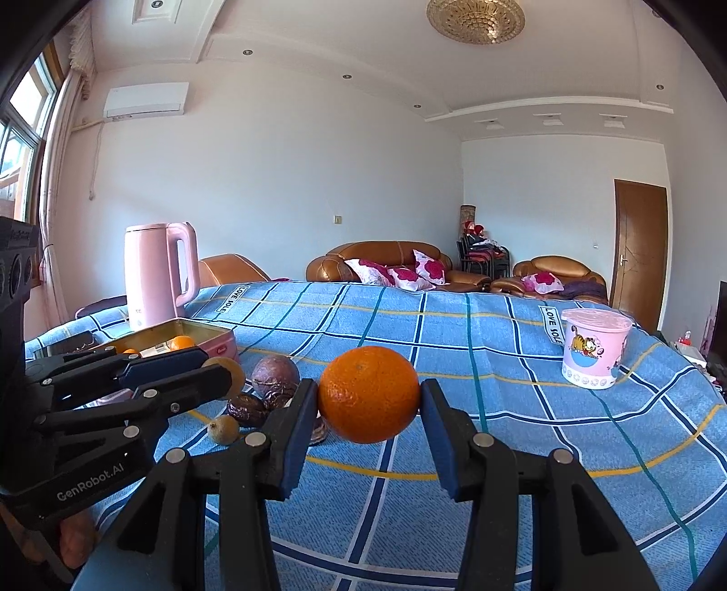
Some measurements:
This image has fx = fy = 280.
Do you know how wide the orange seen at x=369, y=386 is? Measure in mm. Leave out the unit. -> 42
